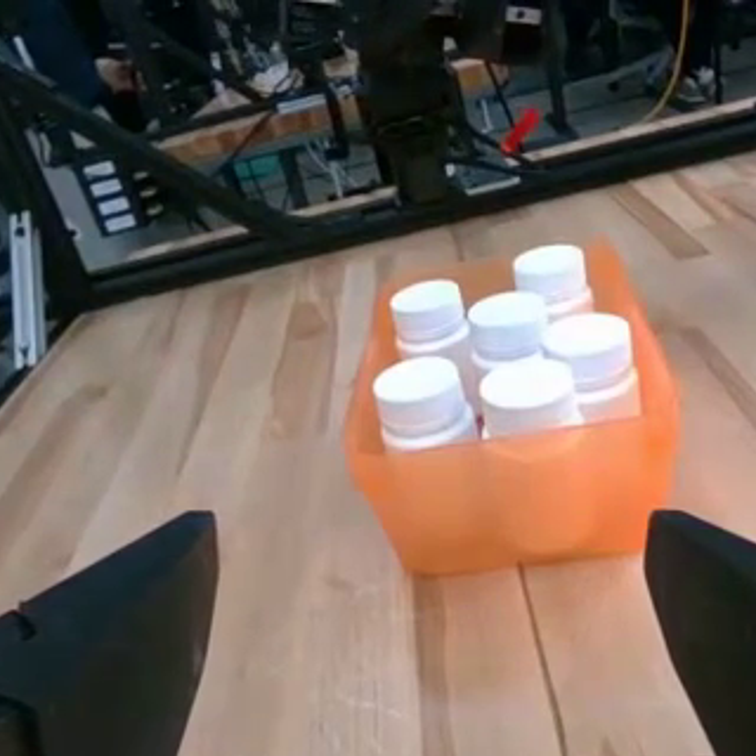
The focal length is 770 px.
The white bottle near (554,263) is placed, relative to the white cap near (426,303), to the right in this shot.
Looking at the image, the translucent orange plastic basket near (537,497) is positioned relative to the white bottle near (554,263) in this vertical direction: down.
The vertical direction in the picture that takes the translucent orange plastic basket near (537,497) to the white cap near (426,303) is up.
